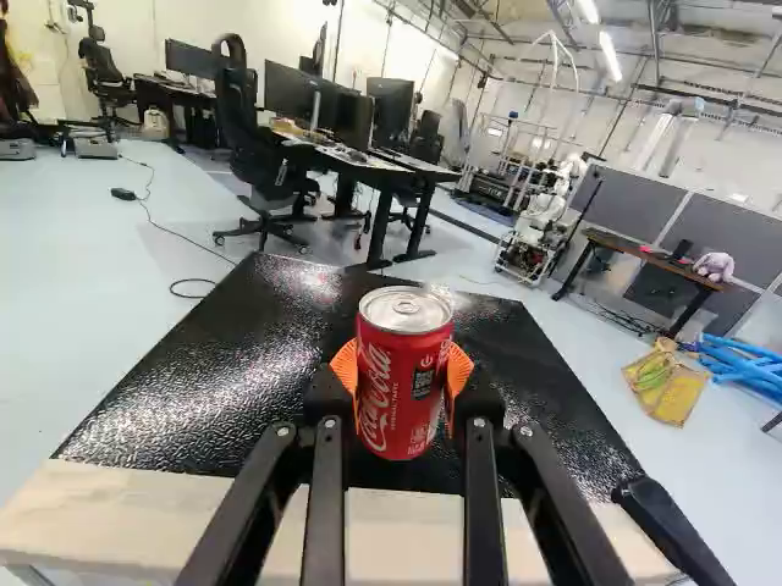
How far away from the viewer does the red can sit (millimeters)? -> 154 millimeters.
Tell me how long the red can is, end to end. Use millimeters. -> 111 millimeters.
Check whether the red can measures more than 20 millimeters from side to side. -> Yes.
